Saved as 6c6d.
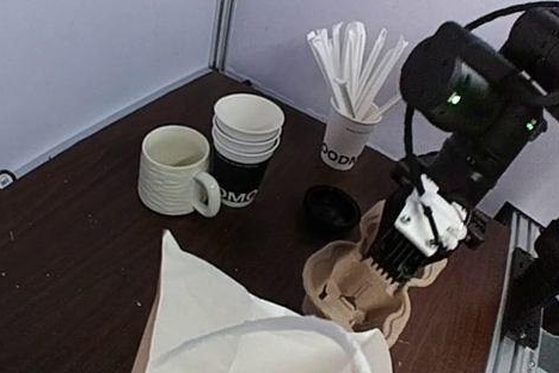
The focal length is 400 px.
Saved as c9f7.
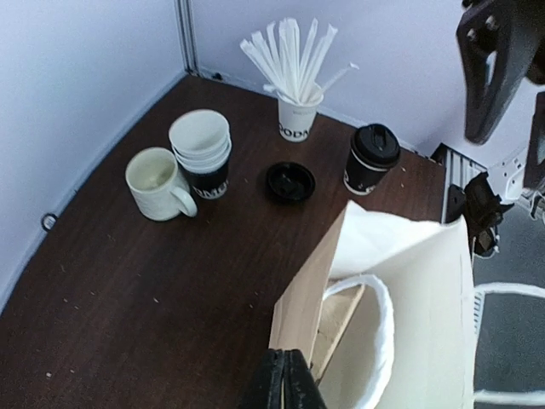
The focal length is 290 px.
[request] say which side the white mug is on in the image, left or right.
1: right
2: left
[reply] 2
